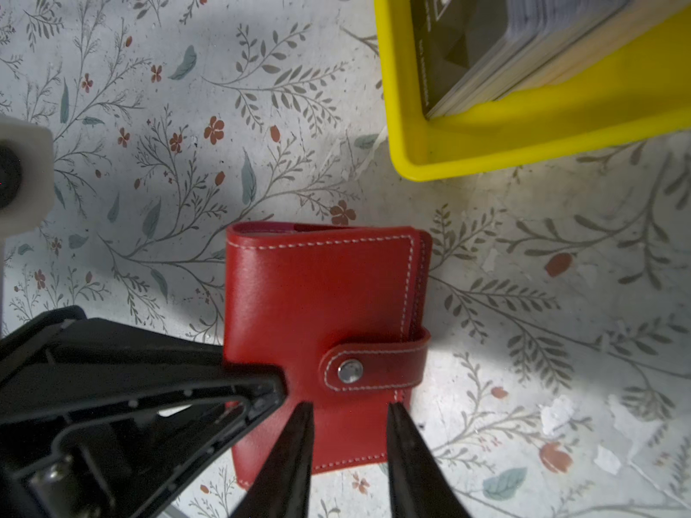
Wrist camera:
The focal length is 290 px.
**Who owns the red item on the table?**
Can't tell from the photo.

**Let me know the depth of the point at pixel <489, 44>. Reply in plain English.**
Around 9cm.

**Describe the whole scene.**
A red leather-like wallet or case with pale stitching and a metal snap lies on a pale surface printed with leaves and small flowers. A yellow container holding a stack of cards sits at the top right. Black gripper parts reach in from the left and bottom edges.

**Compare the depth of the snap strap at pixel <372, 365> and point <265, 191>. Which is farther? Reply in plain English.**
My answer is point <265, 191>.

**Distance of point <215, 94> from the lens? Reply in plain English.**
Roughly 19cm from the viewpoint.

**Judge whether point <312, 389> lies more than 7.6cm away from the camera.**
yes

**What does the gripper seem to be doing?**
Reaching for or handling the red wallet-like item.

